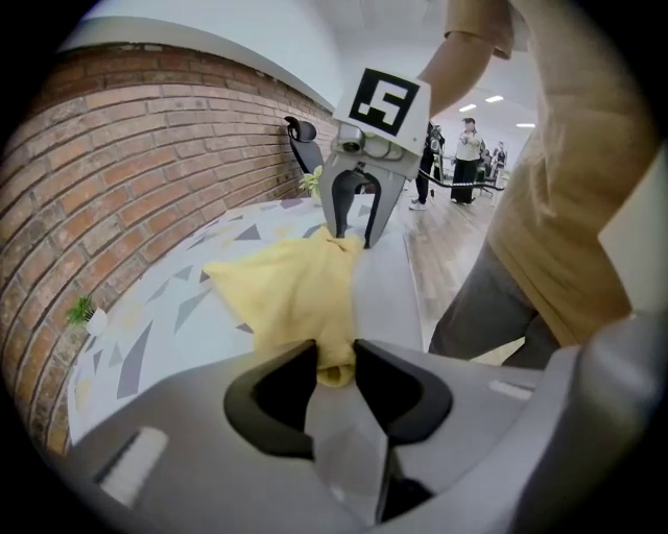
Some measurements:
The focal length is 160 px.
**How much distance separates the camera from the spot at (243, 237)? I need it in centimeters. Leave out the unit.**
30.8

**How much distance separates the camera from the spot at (425, 227)? I need it in centimeters. Leave out the unit.**
169.9

**How much distance separates the camera from the spot at (413, 280)? I need it in centimeters. Leave out the unit.**
16.5

**How much distance separates the camera from the spot at (368, 171)? I need it in centimeters. Leave out the unit.**
16.1

**How much distance separates the camera from the spot at (350, 219)? I need it in centimeters. Leave out the unit.**
29.6

**How much distance separates the camera from the spot at (311, 129)? I need it in centimeters. Leave out the unit.**
84.5

